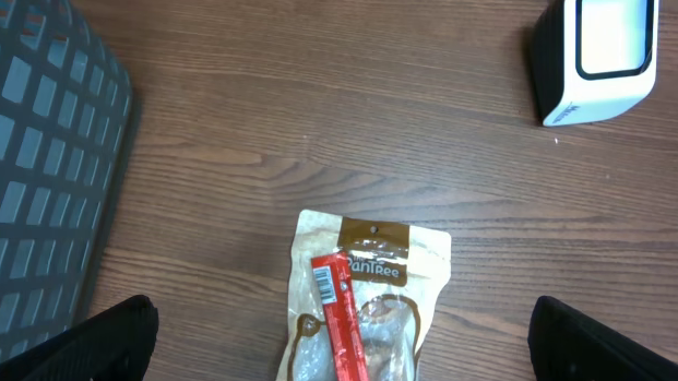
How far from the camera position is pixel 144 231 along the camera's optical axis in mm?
362

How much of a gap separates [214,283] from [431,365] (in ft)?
0.751

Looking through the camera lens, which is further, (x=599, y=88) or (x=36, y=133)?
(x=599, y=88)

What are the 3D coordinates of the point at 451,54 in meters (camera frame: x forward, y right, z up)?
(0.402, 0.128, 0.155)

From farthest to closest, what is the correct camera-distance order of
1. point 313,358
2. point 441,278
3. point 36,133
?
point 441,278 → point 313,358 → point 36,133

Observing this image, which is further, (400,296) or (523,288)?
(523,288)

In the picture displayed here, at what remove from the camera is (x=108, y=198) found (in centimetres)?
34.1

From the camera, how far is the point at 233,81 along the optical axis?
0.394 meters

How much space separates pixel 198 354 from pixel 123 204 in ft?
0.560

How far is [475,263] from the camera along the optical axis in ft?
1.184

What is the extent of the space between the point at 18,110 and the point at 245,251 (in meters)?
0.209

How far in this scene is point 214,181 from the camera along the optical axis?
37.3cm

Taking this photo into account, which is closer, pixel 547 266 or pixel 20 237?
pixel 20 237

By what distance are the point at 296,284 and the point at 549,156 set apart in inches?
11.86

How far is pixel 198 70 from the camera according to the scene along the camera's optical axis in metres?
0.396

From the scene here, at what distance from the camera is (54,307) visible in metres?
0.277

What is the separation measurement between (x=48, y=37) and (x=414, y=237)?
330 mm

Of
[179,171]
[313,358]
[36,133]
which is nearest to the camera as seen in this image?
[36,133]

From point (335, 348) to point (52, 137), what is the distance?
0.899ft

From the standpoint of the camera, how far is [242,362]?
0.342 m

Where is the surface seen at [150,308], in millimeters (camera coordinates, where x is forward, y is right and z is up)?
(92, -50, -31)

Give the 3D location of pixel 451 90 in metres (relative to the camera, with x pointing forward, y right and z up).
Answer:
(0.394, 0.125, 0.112)

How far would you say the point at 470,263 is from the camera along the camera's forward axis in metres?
0.361
